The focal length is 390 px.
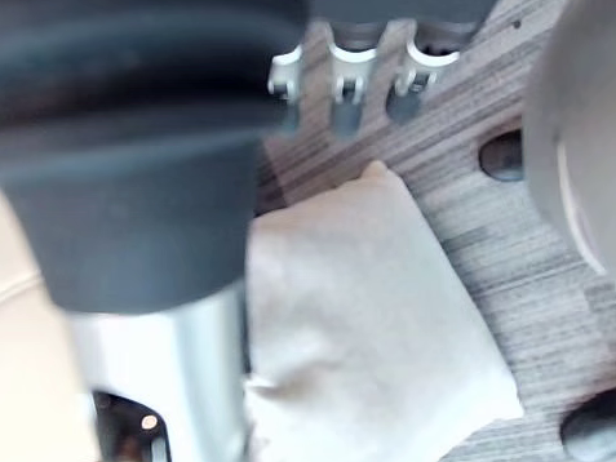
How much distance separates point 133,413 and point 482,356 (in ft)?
1.655

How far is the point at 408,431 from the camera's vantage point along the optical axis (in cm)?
38.4

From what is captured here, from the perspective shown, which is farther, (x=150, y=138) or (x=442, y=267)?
(x=442, y=267)

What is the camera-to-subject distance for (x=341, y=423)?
1.135 ft

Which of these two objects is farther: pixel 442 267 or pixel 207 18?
pixel 442 267

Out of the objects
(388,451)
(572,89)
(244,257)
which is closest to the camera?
(244,257)

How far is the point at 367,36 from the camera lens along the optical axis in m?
0.120

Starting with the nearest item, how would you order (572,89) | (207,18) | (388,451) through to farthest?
(207,18)
(572,89)
(388,451)

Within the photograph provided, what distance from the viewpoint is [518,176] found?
1.713ft

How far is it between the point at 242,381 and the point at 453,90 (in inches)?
22.55

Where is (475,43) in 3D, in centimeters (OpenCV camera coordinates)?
(23.1, -25.9, 54.4)

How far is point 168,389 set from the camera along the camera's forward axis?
0.070 metres

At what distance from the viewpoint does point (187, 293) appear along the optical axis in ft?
0.211

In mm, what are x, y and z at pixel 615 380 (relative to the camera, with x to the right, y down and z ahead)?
(381, 185, 506)

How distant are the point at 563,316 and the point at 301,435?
390 mm

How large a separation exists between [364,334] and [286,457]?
128mm

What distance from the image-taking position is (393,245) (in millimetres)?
471

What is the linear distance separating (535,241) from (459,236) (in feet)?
0.301

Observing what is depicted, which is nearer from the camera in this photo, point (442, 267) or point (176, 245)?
point (176, 245)

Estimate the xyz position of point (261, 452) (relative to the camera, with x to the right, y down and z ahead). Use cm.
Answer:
(-4.0, 18.8, 33.2)

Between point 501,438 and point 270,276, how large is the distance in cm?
44.3

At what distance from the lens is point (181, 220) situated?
60 millimetres

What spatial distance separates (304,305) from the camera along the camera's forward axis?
36.2 centimetres
